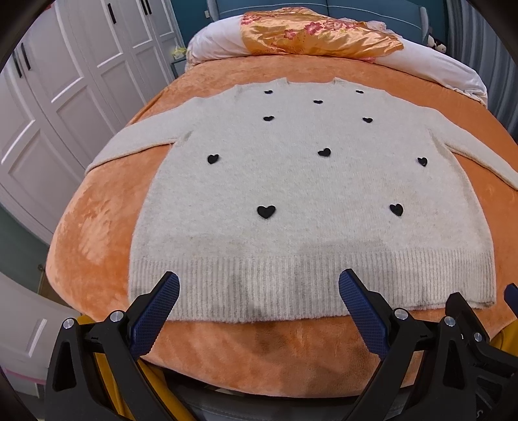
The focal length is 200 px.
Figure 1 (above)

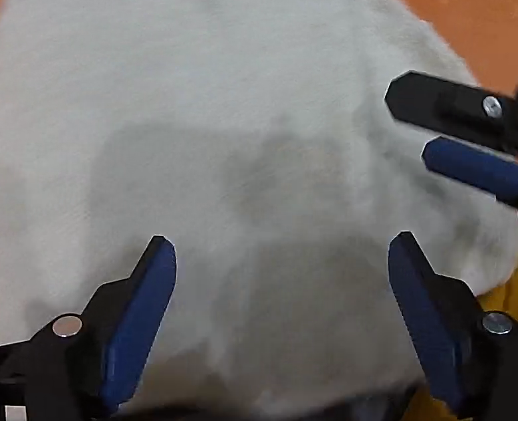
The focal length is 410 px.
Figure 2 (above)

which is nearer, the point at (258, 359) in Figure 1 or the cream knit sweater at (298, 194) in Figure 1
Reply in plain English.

Of the point at (258, 359) in Figure 1 and the cream knit sweater at (298, 194) in Figure 1, the camera is closer to the point at (258, 359) in Figure 1.

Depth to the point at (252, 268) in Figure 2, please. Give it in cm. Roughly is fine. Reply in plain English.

The photo places the point at (252, 268) in Figure 2 at a depth of 20 cm.

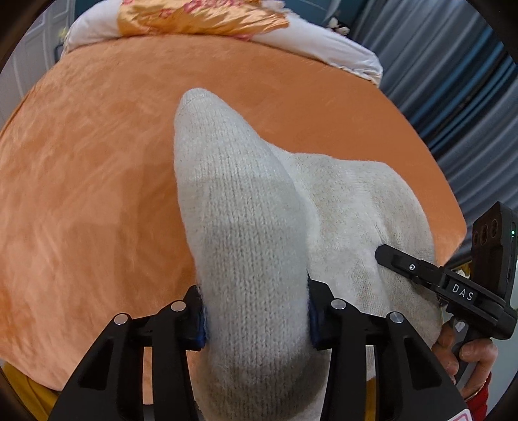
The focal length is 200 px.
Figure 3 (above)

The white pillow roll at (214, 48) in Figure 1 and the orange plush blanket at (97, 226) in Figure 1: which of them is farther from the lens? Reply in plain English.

Comparing the orange plush blanket at (97, 226) in Figure 1 and the white pillow roll at (214, 48) in Figure 1, the more distant object is the white pillow roll.

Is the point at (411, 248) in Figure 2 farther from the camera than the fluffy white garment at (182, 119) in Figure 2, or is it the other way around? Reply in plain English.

When the point at (411, 248) in Figure 2 and the fluffy white garment at (182, 119) in Figure 2 are compared by camera distance, the farther is the fluffy white garment at (182, 119) in Figure 2.

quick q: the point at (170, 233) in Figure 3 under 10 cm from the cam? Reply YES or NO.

NO

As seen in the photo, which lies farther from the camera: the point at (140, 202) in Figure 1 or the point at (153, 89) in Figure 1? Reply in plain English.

Comparing the point at (140, 202) in Figure 1 with the point at (153, 89) in Figure 1, the object at greater depth is the point at (153, 89) in Figure 1.

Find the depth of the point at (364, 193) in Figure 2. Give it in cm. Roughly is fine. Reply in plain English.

From where the picture was taken, the point at (364, 193) in Figure 2 is about 22 cm away.

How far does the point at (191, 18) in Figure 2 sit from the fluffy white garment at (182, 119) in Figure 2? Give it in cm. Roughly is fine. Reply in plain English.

The vector from the fluffy white garment at (182, 119) in Figure 2 to the point at (191, 18) in Figure 2 has a length of 8 cm.

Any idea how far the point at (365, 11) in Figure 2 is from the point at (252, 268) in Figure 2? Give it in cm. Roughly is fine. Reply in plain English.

The Euclidean distance from the point at (365, 11) in Figure 2 to the point at (252, 268) in Figure 2 measures 20 cm.

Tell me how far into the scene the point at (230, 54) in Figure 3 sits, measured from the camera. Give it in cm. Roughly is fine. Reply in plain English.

The point at (230, 54) in Figure 3 has a depth from the camera of 45 cm.

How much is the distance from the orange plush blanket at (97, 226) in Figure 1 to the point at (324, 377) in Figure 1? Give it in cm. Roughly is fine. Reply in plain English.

The orange plush blanket at (97, 226) in Figure 1 and the point at (324, 377) in Figure 1 sit about 37 cm from each other.

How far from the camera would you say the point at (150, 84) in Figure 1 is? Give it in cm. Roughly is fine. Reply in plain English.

The point at (150, 84) in Figure 1 is at a depth of 114 cm.

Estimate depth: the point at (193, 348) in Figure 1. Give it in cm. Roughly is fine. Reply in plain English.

The camera's distance to the point at (193, 348) in Figure 1 comes out to 15 cm.

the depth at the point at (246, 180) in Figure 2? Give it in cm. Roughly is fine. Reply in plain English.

The photo places the point at (246, 180) in Figure 2 at a depth of 21 cm.

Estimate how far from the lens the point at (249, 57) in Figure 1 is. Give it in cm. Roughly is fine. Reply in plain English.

The point at (249, 57) in Figure 1 sits 70 cm from the camera.

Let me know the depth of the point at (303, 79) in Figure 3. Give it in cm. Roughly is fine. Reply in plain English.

The point at (303, 79) in Figure 3 sits 50 cm from the camera.

